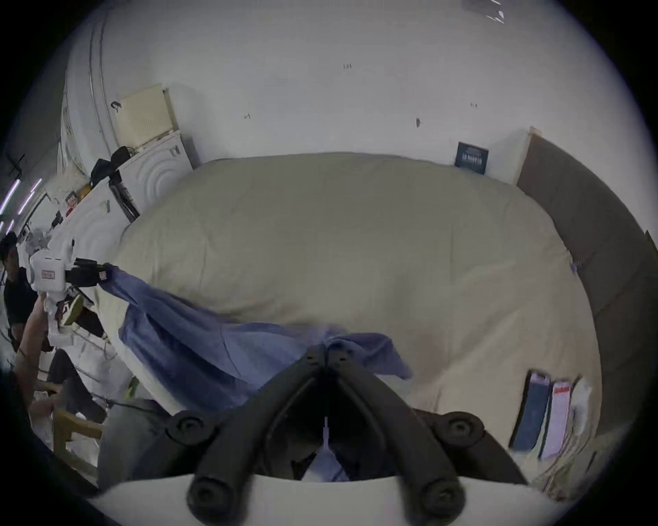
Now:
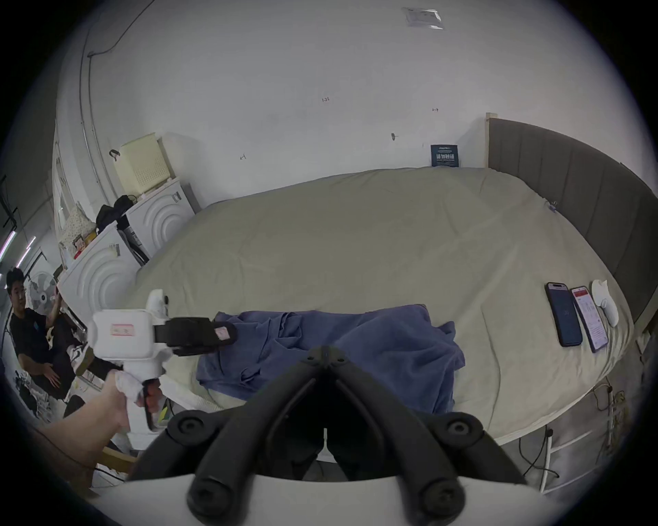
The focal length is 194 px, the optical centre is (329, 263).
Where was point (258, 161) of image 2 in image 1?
[263, 122]
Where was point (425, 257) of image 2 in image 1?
[401, 302]
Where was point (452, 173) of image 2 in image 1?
[475, 182]
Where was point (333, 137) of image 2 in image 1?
[349, 109]
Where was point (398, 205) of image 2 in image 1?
[398, 212]
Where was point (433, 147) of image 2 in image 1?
[461, 145]
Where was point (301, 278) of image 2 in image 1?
[255, 291]
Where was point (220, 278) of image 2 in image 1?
[185, 264]
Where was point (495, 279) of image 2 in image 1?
[473, 356]
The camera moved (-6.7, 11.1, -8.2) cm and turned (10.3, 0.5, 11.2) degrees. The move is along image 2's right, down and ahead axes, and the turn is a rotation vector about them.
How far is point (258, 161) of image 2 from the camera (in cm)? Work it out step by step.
In image 1: (263, 122)
Lens distortion: too large to triangulate
Estimated depth: about 113.6 cm
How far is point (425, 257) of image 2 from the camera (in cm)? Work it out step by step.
In image 1: (401, 302)
Lens distortion: too large to triangulate
Estimated depth: about 38.9 cm
